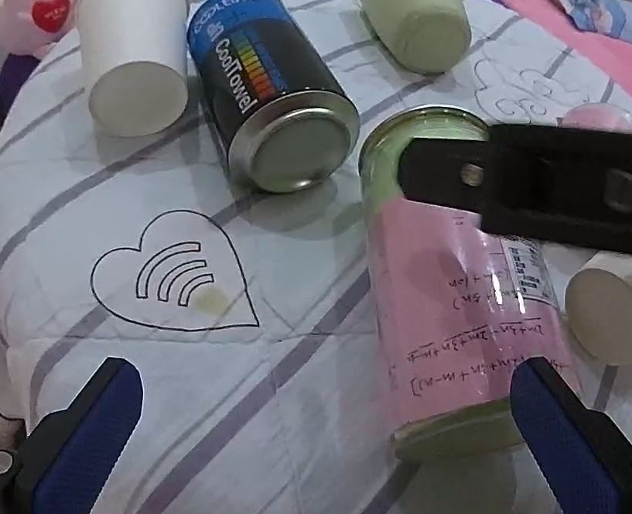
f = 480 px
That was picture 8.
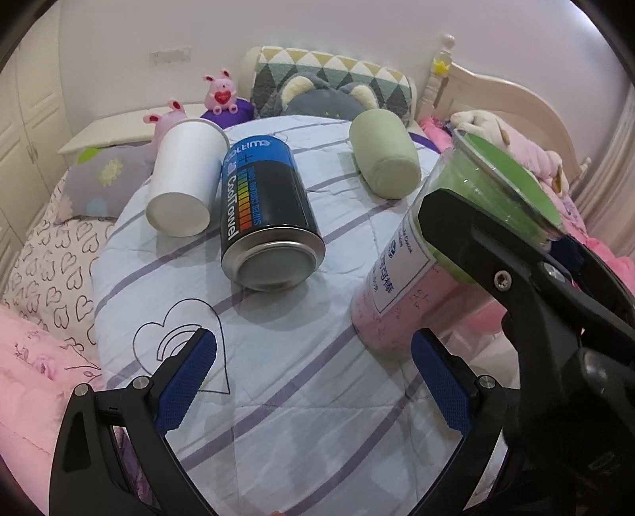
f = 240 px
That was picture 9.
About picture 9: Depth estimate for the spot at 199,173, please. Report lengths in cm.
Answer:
15.7
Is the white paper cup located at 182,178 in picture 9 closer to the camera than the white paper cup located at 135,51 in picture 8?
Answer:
Yes.
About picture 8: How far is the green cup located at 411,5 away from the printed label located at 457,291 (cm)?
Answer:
24.2
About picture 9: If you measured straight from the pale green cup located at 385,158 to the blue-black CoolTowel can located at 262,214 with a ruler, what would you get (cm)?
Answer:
15.9
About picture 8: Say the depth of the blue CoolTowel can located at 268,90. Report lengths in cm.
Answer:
19.0
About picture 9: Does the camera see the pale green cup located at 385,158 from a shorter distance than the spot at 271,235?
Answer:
No.
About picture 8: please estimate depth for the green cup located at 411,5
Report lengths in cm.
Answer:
29.5
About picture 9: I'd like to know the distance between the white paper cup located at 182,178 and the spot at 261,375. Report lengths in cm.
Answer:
13.9
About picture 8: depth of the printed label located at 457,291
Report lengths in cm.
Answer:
14.1
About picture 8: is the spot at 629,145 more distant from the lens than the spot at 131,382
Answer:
No.
